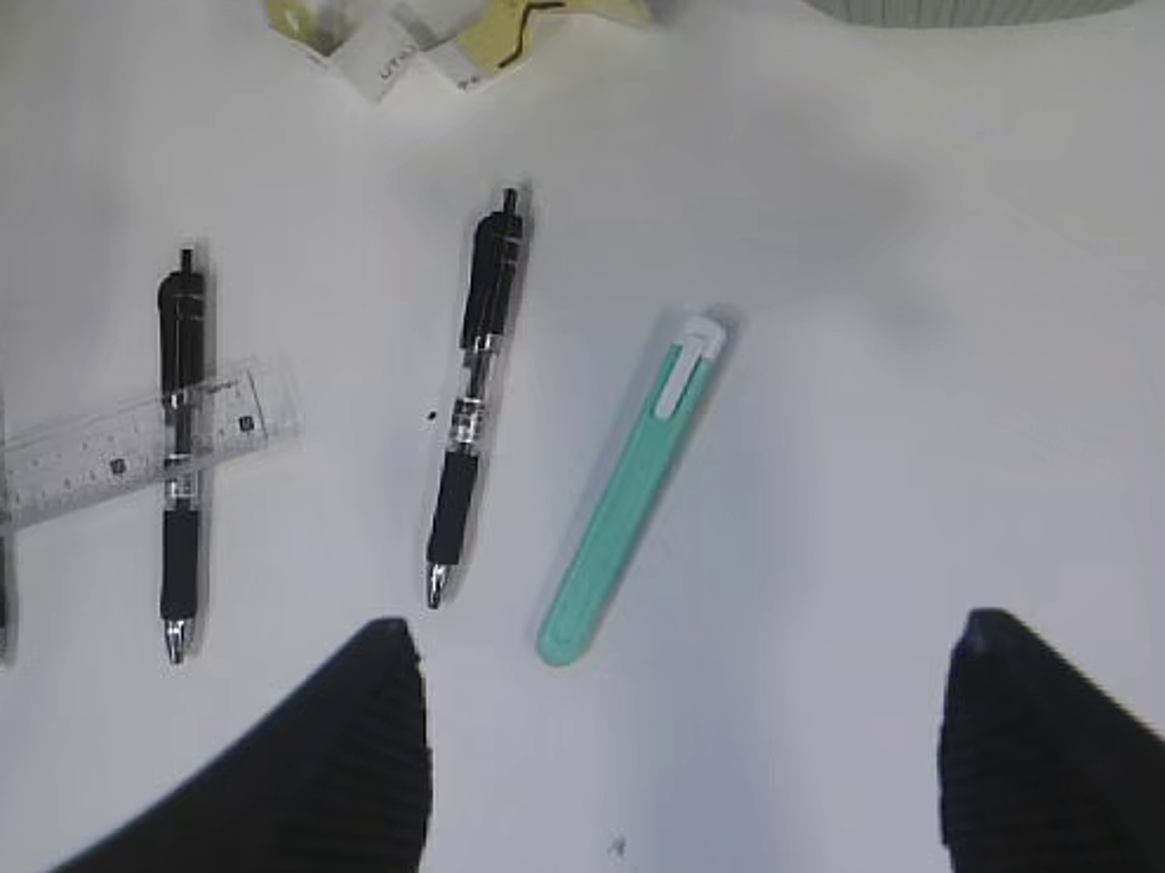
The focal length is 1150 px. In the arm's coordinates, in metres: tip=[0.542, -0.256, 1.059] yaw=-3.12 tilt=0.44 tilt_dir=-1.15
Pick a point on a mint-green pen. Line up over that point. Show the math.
Mint-green pen: at (660, 434)
Where the gripper would land: (803, 462)
Gap right in the image ≈ -0.047 m
Gap up in the image ≈ 0.009 m
Image right, in the arm's axes = (cos(yaw), sin(yaw)) = (cos(-3.12), sin(-3.12)) = (-1.000, -0.022)
Image up, in the arm's axes = (-sin(yaw), cos(yaw)) = (0.022, -1.000)
Move = gap right × image right + gap up × image up = -0.047 × (-1.000, -0.022) + 0.009 × (0.022, -1.000) = (0.047, -0.008) m
Target = tip + move = (0.542, -0.256) + (0.047, -0.008) = (0.589, -0.264) m
Length of the move = √(0.047² + (-0.008)²) = 0.048 m
Lined up to begin with (within 0.02 m)? 0.048 ≥ 0.02, so no
